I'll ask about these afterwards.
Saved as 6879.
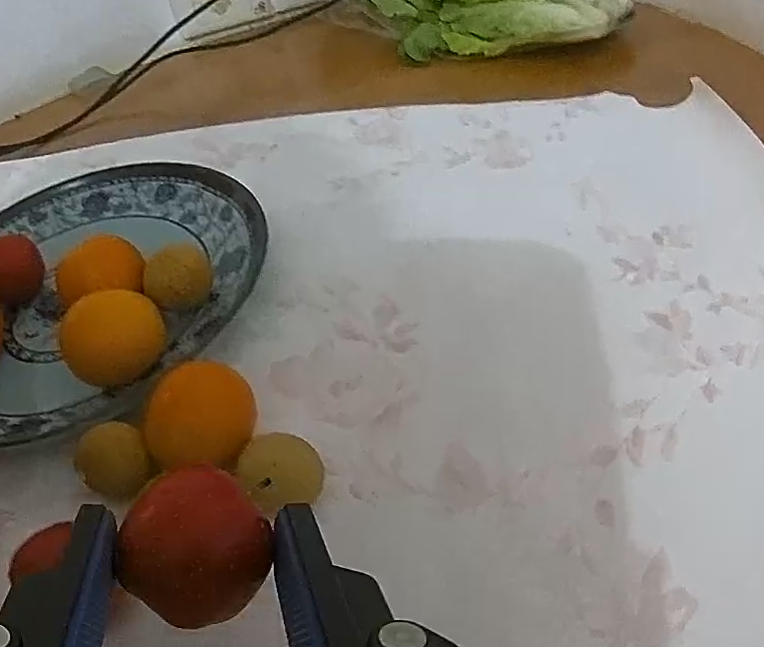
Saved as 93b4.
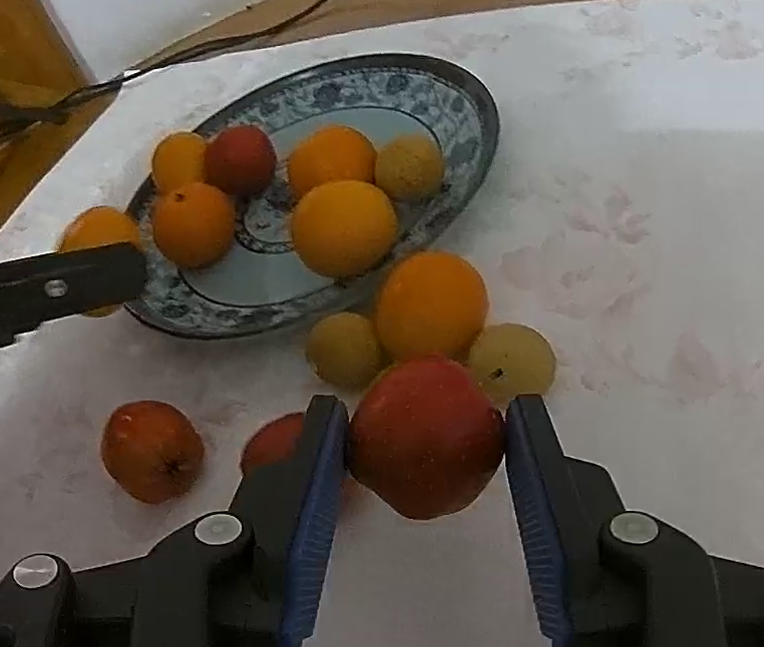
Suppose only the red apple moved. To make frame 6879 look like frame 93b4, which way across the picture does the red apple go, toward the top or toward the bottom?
toward the top
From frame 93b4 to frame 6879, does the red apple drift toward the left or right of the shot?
left
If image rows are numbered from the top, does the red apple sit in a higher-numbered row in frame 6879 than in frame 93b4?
yes
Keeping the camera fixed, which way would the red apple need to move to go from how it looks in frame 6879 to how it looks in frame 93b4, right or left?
right
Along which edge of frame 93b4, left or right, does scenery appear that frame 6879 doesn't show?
left
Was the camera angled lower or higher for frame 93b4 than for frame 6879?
lower
